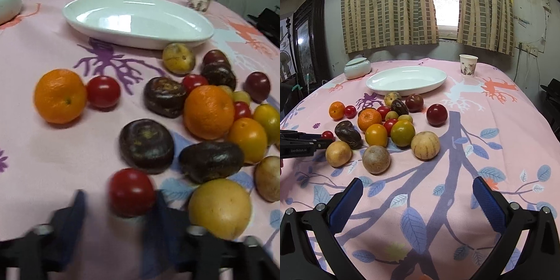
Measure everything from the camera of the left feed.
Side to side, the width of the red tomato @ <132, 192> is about 2.9 cm.
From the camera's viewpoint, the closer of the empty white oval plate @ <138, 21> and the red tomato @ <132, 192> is the red tomato.
